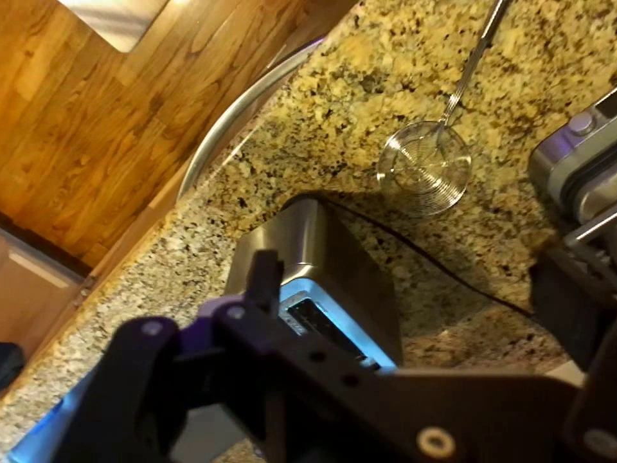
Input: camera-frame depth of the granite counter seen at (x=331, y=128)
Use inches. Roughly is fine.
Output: 28 in from the camera.
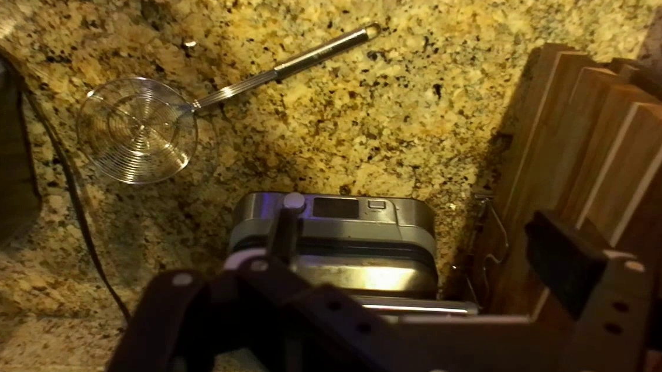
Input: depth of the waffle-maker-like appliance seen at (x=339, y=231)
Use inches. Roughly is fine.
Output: 23 in from the camera.
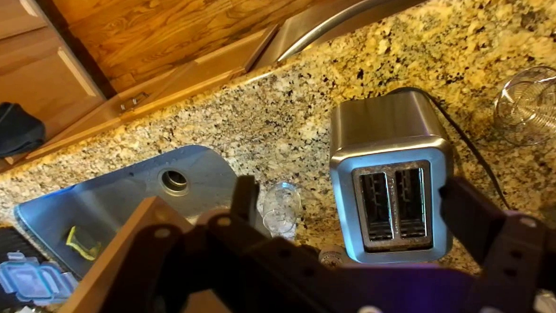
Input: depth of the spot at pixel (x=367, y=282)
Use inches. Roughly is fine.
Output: 3 in from the camera.
